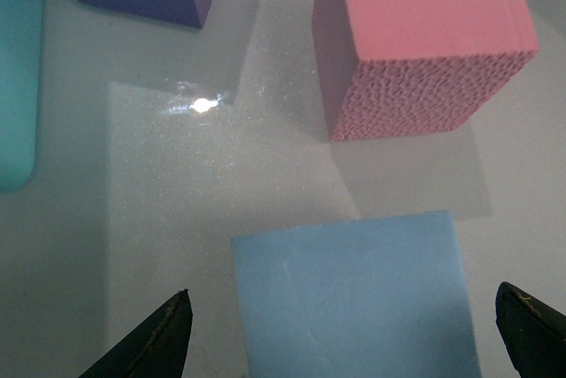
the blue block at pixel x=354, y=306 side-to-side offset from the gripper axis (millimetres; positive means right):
+5
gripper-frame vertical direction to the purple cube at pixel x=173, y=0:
up
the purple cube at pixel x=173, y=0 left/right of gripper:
left
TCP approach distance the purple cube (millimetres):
108
